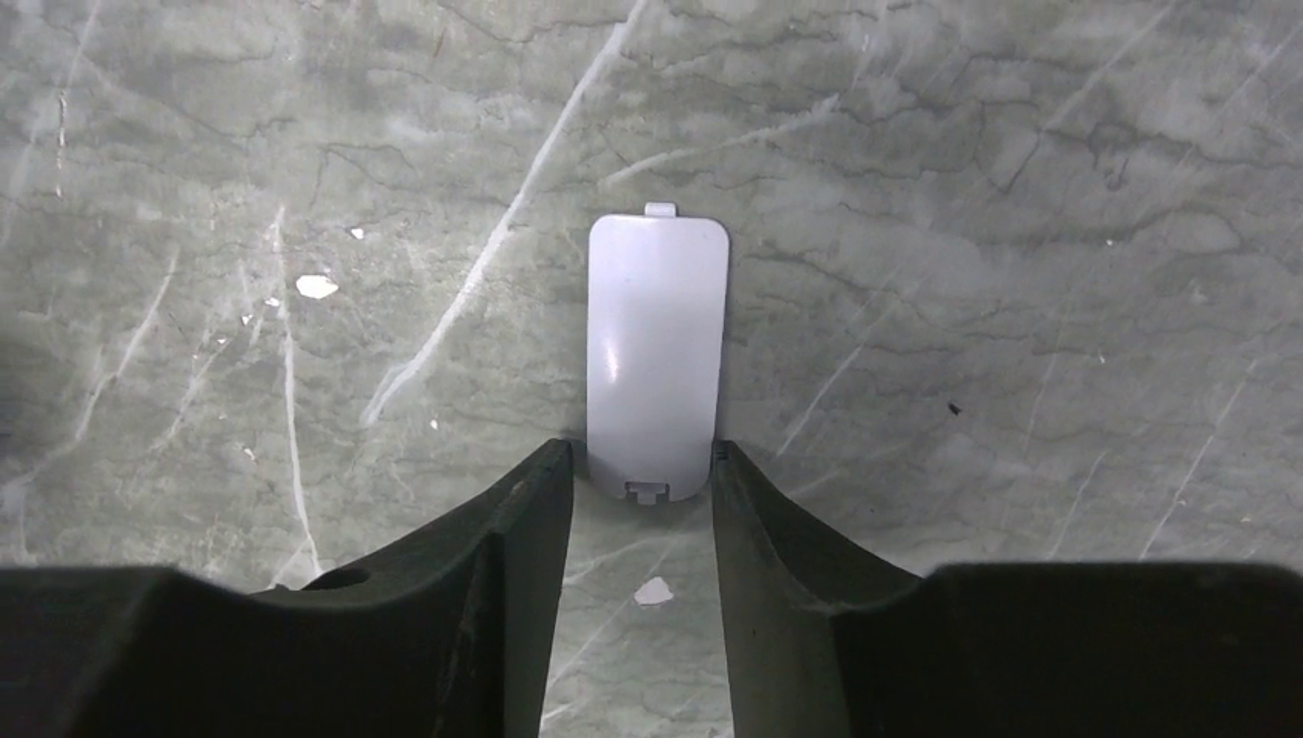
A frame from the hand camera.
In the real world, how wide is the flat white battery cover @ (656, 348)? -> 2.8 centimetres
